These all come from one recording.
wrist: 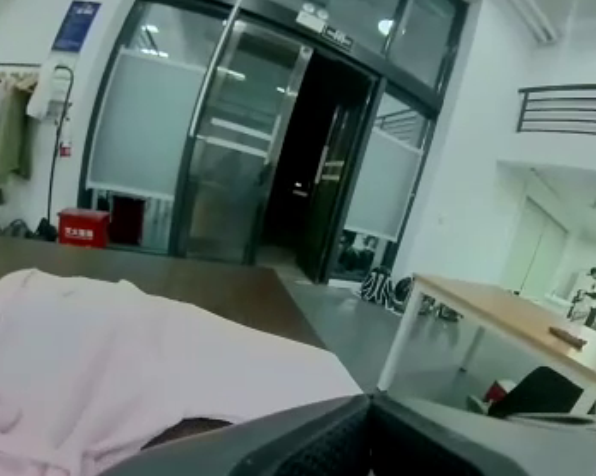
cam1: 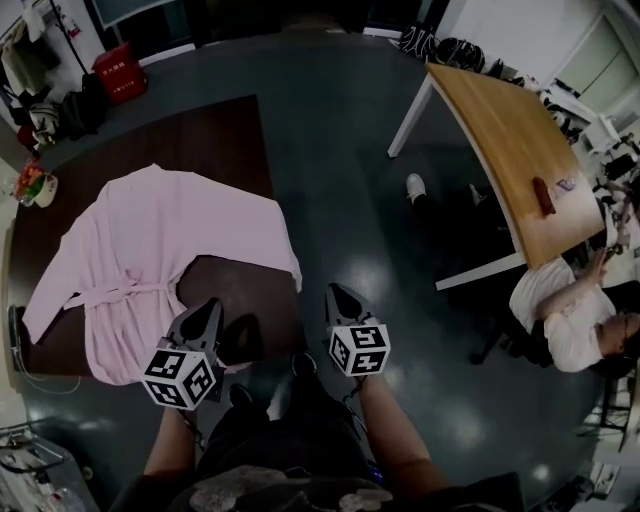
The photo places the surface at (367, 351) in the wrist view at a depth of 1.77 m.
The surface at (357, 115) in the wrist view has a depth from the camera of 2.76 m.
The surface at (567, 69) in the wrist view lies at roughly 2.11 m from the camera.
